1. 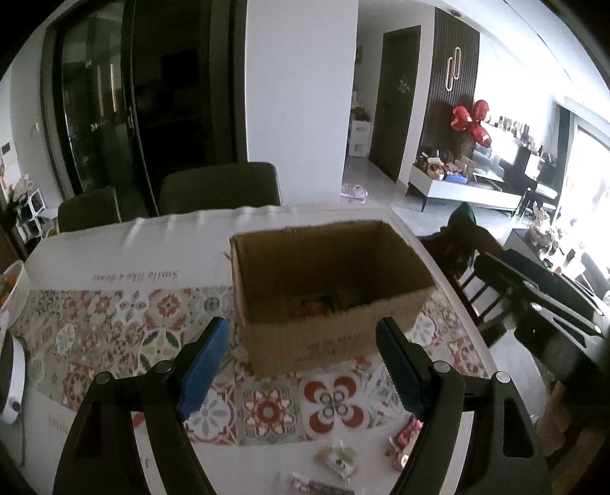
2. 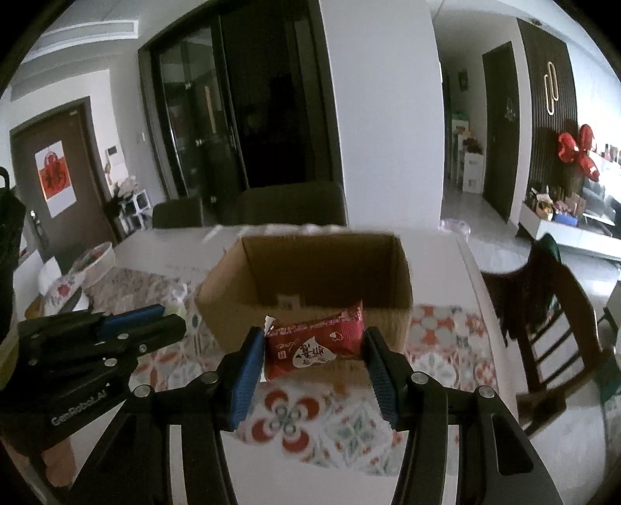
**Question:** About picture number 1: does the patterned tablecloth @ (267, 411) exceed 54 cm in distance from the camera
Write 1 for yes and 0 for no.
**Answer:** 0

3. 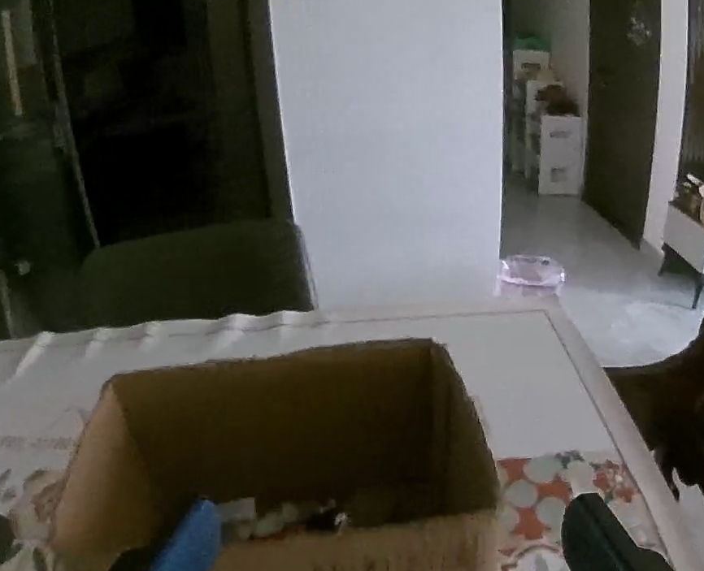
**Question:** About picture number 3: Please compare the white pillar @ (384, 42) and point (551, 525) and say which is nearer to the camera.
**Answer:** Point (551, 525) is nearer the lens.

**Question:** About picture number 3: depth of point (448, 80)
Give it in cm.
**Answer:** It's 122.9 cm away.

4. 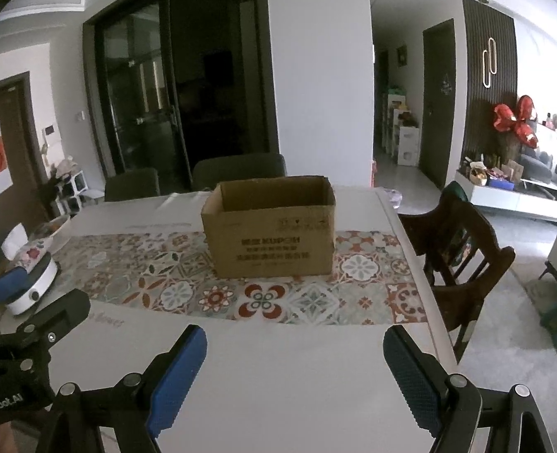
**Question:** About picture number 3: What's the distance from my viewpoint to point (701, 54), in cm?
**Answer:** Its depth is about 171.6 cm.

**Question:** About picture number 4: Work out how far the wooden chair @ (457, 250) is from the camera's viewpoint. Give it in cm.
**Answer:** Its depth is about 57.4 cm.

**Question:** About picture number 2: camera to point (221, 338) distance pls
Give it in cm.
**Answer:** I'd say 27.2 cm.

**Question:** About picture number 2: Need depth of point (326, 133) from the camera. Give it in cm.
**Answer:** 125.8 cm from the camera.

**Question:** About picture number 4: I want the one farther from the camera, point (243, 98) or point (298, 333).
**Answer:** Probably point (243, 98).

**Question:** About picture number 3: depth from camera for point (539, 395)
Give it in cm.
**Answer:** Approximately 47.2 cm.

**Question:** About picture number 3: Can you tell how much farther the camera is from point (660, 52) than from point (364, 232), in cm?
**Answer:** Estimated 54.0 cm.

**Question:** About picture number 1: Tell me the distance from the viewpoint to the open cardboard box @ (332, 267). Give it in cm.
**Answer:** It's about 37.8 cm away.

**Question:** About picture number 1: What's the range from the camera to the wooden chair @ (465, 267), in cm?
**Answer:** It's about 60.9 cm away.

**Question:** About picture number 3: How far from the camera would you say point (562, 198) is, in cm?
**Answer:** Roughly 330.7 cm.

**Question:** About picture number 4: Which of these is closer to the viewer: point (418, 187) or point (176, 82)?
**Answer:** Point (176, 82) sits closer.

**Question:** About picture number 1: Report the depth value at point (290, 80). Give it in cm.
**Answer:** Its depth is about 97.0 cm.

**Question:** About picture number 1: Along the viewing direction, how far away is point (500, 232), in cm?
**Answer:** It's 204.4 cm away.

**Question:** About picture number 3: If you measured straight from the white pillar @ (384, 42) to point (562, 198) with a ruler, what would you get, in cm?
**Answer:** About 253.8 cm.

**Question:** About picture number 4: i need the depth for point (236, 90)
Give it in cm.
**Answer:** Somewhere near 158.0 cm.

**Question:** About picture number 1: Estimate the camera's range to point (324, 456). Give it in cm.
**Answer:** 21.8 cm from the camera.

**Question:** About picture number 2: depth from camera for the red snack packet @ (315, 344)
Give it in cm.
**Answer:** It's roughly 10.2 cm from the lens.

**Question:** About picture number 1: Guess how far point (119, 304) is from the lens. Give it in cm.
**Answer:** It's roughly 36.8 cm from the lens.

